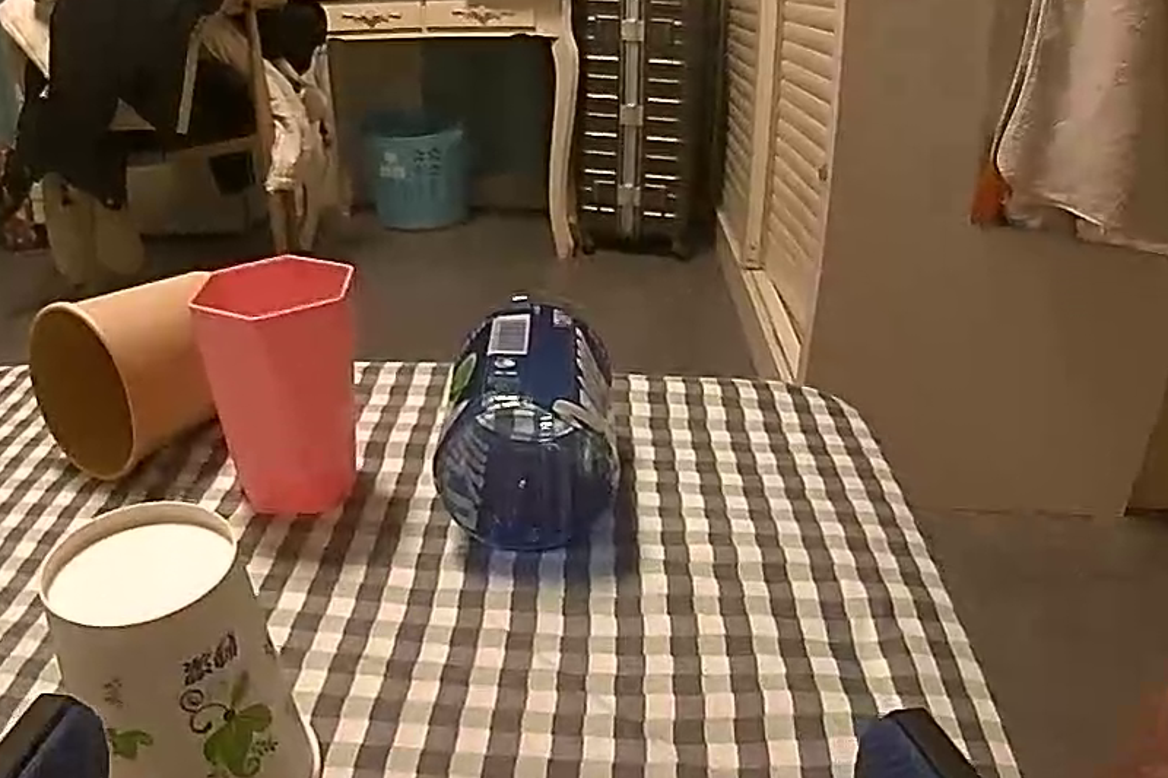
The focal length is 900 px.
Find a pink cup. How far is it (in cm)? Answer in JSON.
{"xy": [270, 327], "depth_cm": 31.8}
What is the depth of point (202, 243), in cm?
232.1
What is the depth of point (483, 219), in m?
2.54
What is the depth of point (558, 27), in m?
1.99
